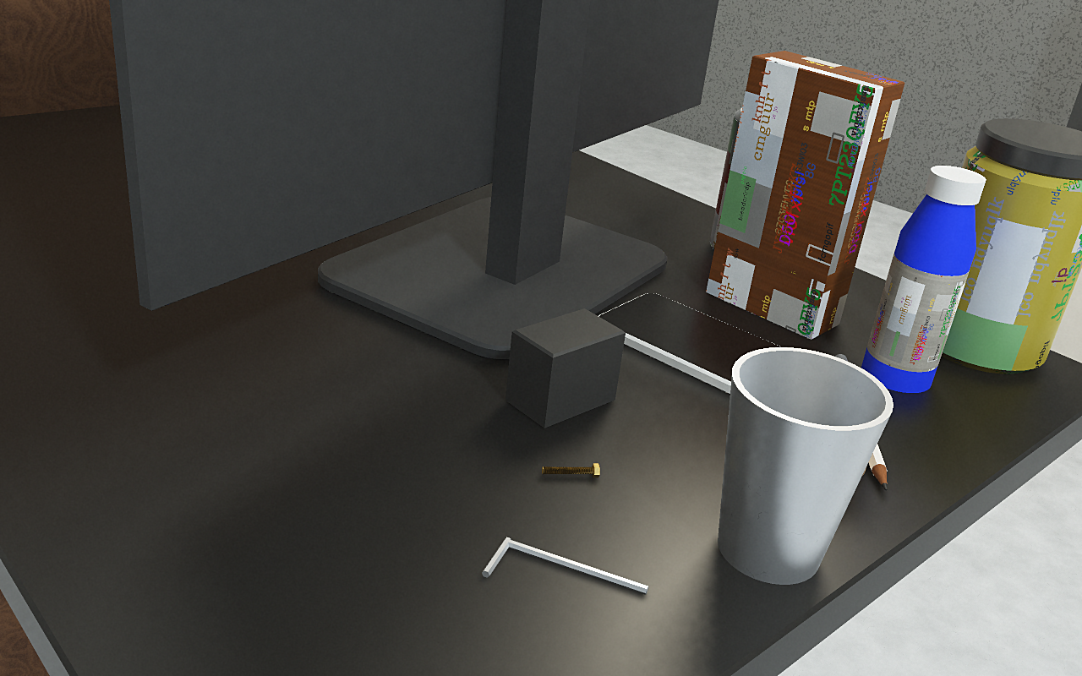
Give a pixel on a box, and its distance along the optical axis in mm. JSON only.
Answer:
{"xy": [801, 188], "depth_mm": 633}

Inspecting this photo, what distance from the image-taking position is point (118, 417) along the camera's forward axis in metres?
0.505

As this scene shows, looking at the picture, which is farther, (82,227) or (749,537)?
(82,227)

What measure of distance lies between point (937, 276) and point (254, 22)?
1.290ft

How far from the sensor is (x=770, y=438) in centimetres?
40.4

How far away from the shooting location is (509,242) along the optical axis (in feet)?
2.156

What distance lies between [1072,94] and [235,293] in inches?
104.73

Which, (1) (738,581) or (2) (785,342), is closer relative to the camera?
(1) (738,581)

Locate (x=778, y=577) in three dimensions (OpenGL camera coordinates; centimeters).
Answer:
(10.5, -10.6, -44.0)

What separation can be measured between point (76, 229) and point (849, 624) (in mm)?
1159

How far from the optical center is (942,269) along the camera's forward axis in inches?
22.47

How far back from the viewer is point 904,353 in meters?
0.598

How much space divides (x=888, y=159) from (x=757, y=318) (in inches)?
102.19

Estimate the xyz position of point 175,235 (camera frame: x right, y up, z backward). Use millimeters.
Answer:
(-165, 46, -450)

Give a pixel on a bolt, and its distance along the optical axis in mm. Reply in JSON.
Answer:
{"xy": [573, 470], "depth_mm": 496}

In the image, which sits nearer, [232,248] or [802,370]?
[802,370]

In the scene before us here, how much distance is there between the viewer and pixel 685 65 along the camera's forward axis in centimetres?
83.3

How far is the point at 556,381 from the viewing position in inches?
20.56

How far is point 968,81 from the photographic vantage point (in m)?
2.827
